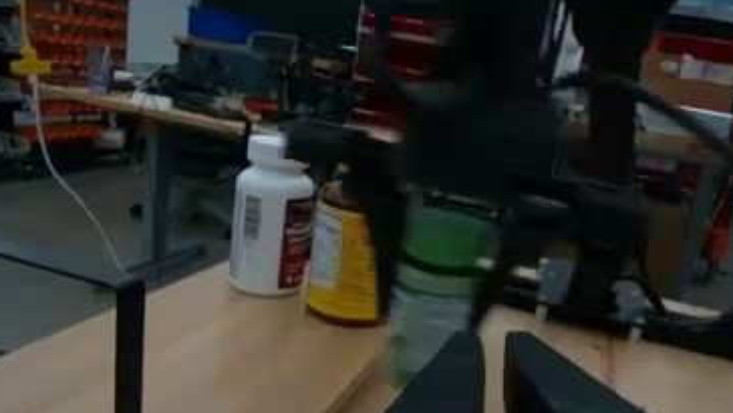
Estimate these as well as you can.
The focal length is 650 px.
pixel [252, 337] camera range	0.5 m
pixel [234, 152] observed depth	2.9 m
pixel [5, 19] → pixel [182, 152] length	1.9 m
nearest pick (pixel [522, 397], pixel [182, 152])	pixel [522, 397]
